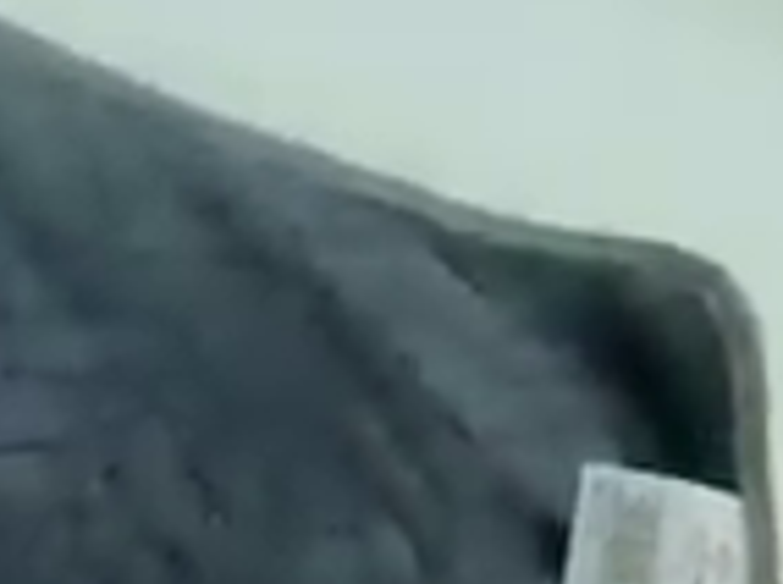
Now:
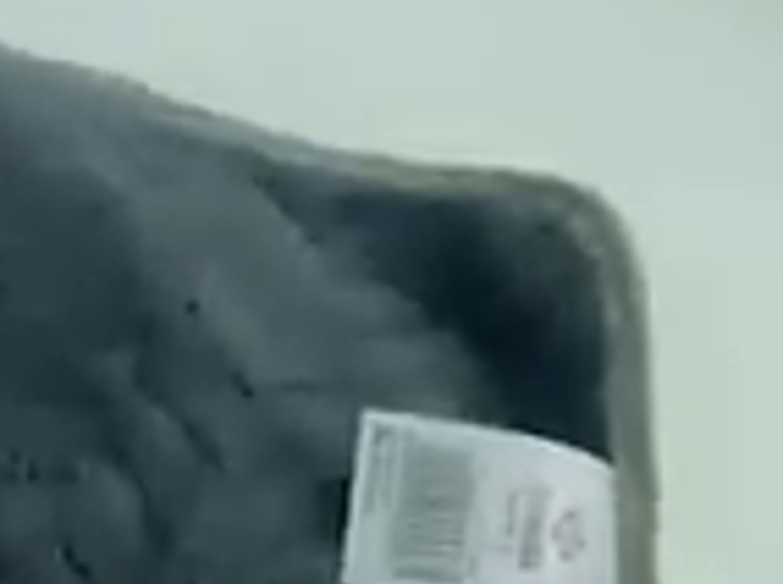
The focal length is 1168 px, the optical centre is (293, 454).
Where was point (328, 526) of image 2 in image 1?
[547, 558]
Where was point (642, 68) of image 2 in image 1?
[679, 100]
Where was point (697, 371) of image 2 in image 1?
[769, 401]
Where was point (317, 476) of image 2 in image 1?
[532, 514]
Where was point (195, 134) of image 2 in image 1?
[369, 194]
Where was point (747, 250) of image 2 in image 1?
out of view
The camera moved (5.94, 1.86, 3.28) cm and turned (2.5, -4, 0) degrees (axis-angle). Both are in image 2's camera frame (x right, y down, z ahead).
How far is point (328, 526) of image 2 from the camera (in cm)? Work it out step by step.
In image 1: (547, 558)
Lens distortion: small
Without the rotation = (547, 558) rotated by (-2.5, 4, 0) degrees = (635, 612)
Parallax in x = 635 - 328 = 307 px
Pixels from centre = 635 - 293 = 342 px
Depth = (focal length × move right - pixels from centre × move ahead) / parallax = (1168 × 5.94 - 342 × 3.28) / 307 = (6937.92 - 1121.76) / 307 = 5816.16 / 307 = 18.9 cm
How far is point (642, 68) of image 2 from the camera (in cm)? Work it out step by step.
In image 1: (679, 100)
Lens distortion: too large to triangulate
Depth ≈ 41.5 cm
